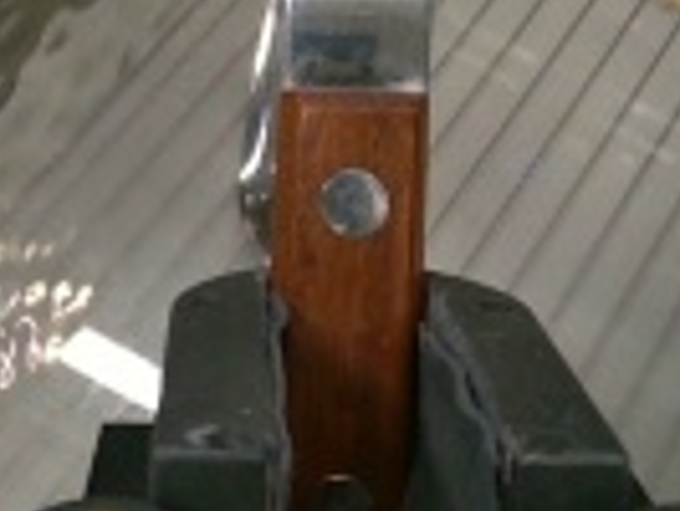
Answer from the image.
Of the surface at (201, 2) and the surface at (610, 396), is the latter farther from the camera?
no
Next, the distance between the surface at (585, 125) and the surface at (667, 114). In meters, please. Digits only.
0.02
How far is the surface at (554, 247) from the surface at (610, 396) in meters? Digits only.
0.03
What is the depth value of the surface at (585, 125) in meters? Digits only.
0.25
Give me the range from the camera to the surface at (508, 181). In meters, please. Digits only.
0.24
